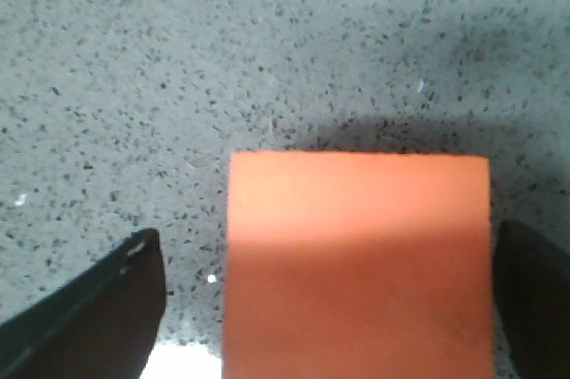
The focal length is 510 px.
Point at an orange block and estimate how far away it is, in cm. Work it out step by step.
Location: (359, 283)
Edges: (228, 267), (489, 267)
Size in pixels = 489 - 228 = 261 px
Physical size ≈ 5.7 cm
Depth = focal length * physical size / size in pixels = 510 * 5.7 / 261 = 11.1 cm
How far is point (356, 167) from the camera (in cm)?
11.7
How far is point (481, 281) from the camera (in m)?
0.112
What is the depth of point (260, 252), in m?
0.113
